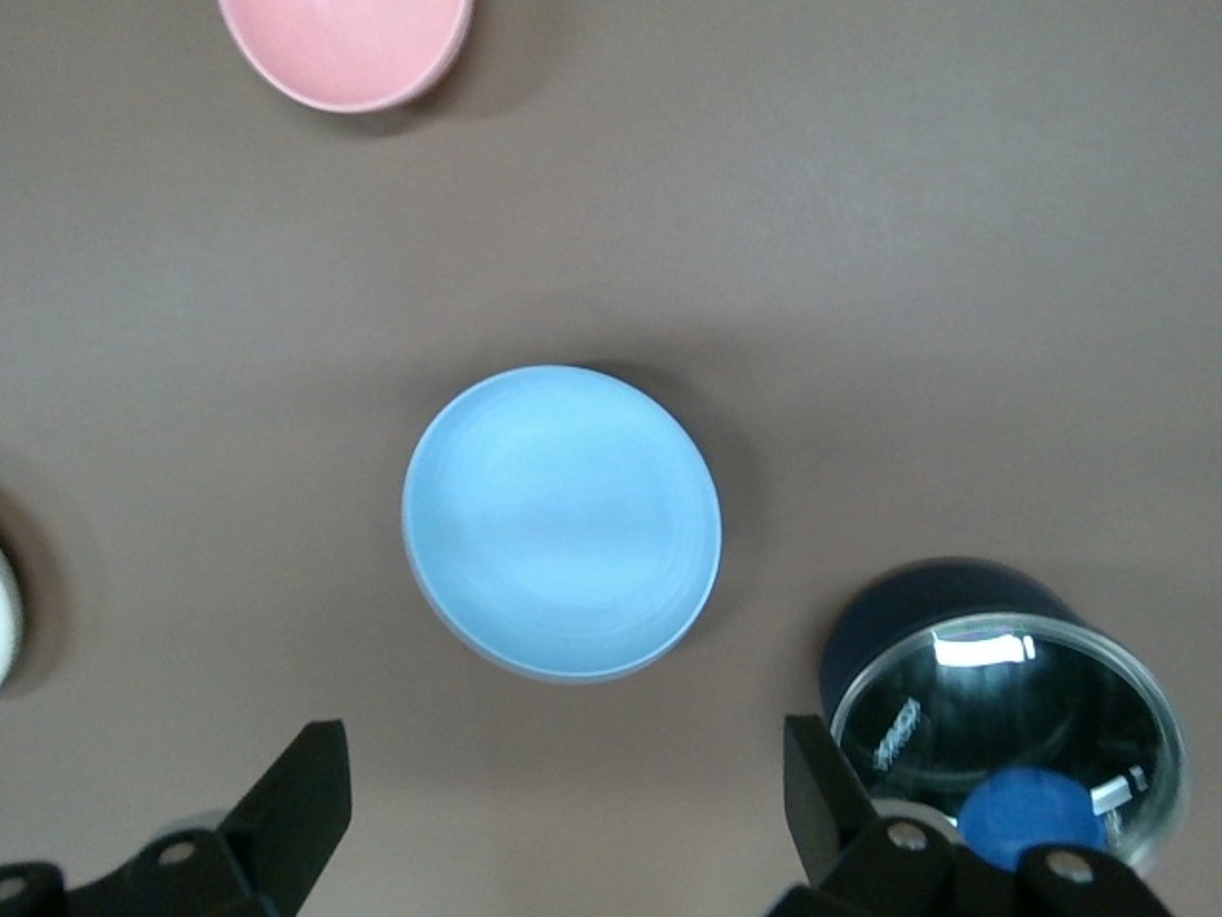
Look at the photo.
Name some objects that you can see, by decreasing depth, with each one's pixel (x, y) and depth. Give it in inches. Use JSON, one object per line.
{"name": "white bowl", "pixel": [10, 602], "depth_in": 21.5}
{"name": "blue plate", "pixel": [560, 522], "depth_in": 18.8}
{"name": "pink bowl", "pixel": [335, 56], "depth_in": 16.7}

